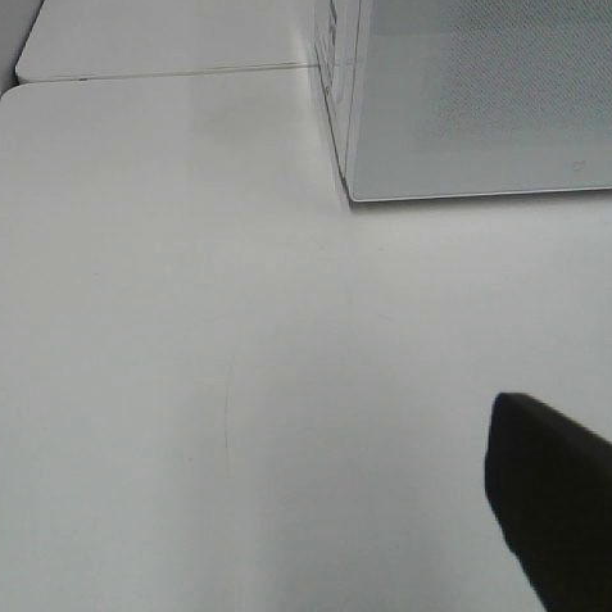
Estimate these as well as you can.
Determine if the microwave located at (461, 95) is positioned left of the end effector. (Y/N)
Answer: N
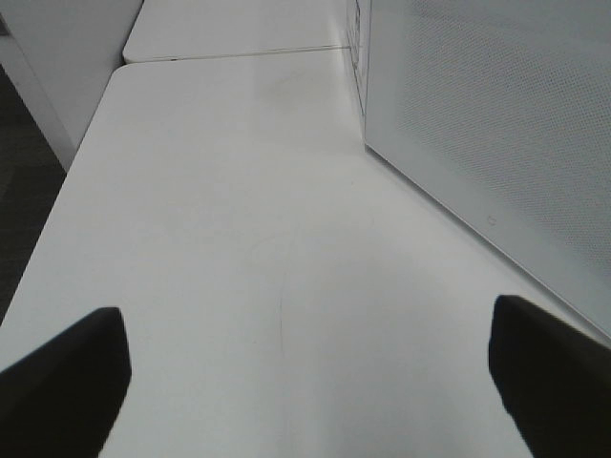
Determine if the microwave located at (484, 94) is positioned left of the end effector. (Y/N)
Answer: N
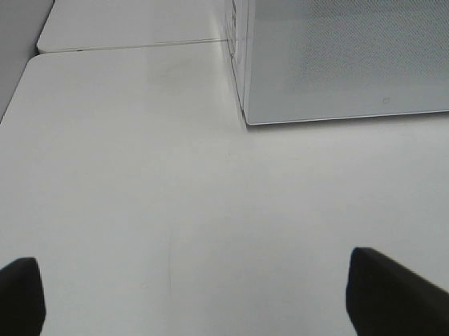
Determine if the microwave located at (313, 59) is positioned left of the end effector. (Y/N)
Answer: N
